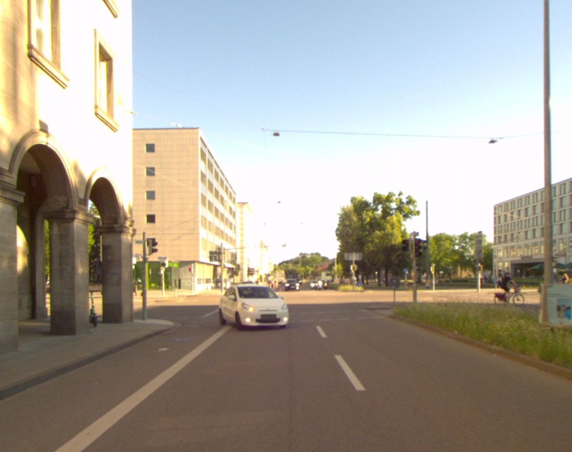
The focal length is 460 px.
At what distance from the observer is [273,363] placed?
8942 millimetres

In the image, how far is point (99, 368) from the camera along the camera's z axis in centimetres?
909

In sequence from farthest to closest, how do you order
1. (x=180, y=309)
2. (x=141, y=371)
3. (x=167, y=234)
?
(x=167, y=234), (x=180, y=309), (x=141, y=371)

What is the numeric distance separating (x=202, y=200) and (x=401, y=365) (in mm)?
59723

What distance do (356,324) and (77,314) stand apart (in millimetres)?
9028

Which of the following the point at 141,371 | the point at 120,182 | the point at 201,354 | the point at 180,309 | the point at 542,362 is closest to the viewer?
the point at 542,362

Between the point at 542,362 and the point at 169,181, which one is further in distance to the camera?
the point at 169,181

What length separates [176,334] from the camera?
47.9 feet

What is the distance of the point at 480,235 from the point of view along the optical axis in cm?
5624

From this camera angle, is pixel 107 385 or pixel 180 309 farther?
pixel 180 309

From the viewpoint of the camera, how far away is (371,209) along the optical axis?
260ft

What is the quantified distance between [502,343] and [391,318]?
8.34 metres

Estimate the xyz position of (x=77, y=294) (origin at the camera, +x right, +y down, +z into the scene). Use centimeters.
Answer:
(-572, 189, 1247)

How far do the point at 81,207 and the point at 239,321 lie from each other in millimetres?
5634

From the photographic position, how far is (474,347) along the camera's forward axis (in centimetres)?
956

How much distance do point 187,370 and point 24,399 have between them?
2.87 metres

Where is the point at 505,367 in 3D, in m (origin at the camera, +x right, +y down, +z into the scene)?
(3.79, 2.46, 7.85)

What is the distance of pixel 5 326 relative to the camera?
30.4ft

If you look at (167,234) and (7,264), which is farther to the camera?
(167,234)

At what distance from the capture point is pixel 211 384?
7335 mm

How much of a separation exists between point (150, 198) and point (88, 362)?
194ft

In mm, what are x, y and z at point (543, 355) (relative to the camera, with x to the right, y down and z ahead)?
(4379, 2220, 7751)

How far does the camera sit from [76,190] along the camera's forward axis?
12715 millimetres
